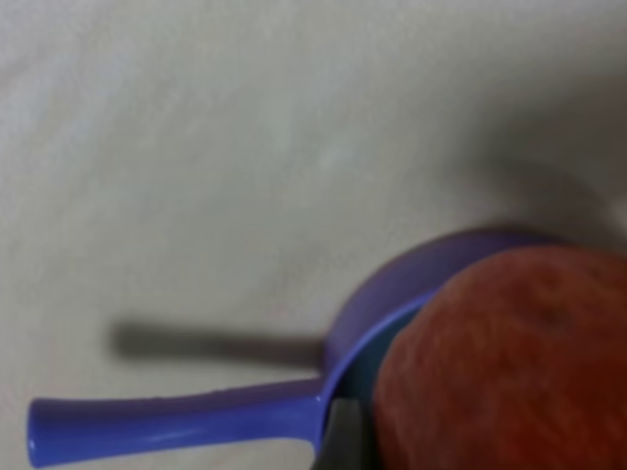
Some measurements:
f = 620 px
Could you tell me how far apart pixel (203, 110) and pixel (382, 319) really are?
about 9.4 centimetres

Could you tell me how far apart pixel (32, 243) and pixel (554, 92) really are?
about 19.6 centimetres

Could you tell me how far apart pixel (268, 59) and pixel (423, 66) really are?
about 5.2 centimetres

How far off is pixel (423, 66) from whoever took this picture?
about 21.0 centimetres

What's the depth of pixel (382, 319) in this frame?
about 21.6 centimetres

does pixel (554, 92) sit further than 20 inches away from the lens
no

